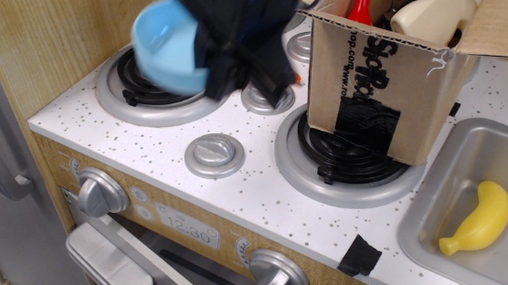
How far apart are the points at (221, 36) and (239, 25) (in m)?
0.034
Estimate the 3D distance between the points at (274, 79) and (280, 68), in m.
0.019
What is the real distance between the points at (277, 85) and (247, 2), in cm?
5.0
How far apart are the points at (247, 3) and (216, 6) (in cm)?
2.8
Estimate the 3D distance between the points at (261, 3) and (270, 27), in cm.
2.6
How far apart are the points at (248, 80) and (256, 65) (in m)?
0.010
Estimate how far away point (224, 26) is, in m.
0.309
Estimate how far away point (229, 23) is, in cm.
30.3
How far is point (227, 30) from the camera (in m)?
0.308
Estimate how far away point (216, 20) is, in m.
0.311
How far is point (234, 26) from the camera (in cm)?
30.2
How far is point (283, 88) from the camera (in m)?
0.314
